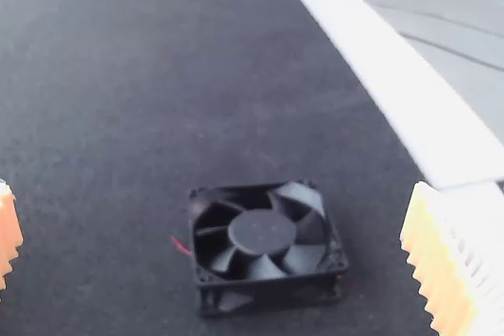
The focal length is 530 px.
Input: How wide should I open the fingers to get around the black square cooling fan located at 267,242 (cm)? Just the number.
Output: 9.2
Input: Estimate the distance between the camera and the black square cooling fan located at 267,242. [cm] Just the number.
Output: 31.9
